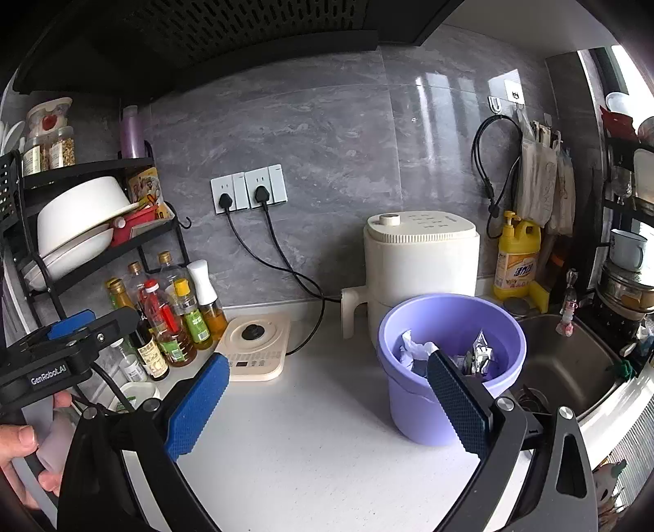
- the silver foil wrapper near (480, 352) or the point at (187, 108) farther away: The point at (187, 108)
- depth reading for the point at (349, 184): 530 millimeters
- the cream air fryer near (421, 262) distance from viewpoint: 358 millimeters
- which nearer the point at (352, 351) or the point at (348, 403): The point at (348, 403)
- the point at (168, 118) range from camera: 438 millimeters
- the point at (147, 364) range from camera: 439 millimeters
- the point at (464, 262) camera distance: 360 millimeters
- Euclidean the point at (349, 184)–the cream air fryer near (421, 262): 269 millimeters
